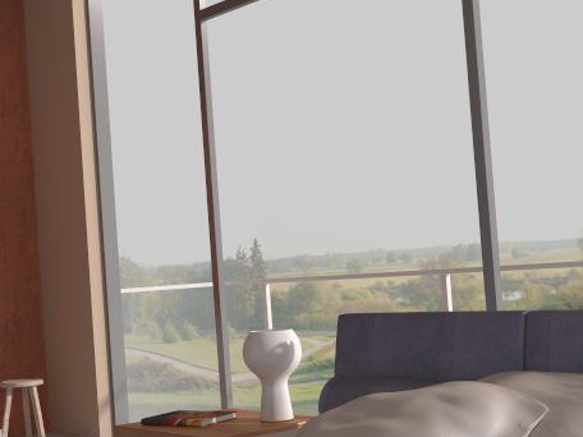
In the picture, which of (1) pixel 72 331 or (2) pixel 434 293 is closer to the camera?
(1) pixel 72 331

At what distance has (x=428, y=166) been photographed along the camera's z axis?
23.2 meters

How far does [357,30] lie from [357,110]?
1644mm

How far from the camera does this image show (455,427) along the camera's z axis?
298 cm

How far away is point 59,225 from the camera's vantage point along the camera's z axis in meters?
6.39

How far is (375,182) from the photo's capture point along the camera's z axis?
23.2 meters

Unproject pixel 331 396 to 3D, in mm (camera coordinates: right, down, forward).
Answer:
(134, 604, 3865)

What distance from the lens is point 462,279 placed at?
23.1 metres

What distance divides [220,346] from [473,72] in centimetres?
199

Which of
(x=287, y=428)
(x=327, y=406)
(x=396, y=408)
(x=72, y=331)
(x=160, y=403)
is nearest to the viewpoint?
(x=396, y=408)

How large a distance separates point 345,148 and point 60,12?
17053 millimetres

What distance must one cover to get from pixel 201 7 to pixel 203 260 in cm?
1769

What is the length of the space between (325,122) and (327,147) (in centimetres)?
52

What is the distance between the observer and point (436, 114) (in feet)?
76.3

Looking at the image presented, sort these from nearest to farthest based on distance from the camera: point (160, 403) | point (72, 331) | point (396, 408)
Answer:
1. point (396, 408)
2. point (72, 331)
3. point (160, 403)

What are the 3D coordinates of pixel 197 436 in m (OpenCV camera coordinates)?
(-0.33, 0.77, 3.99)

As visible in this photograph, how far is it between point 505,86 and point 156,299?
8245 mm

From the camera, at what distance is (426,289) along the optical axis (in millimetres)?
23082

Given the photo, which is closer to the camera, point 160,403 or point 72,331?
point 72,331

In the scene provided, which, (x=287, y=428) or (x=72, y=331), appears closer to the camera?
(x=287, y=428)

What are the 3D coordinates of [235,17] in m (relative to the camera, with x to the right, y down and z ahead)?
(-1.15, -4.13, 23.30)

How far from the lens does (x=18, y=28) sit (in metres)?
6.62

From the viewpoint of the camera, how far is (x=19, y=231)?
6524 mm
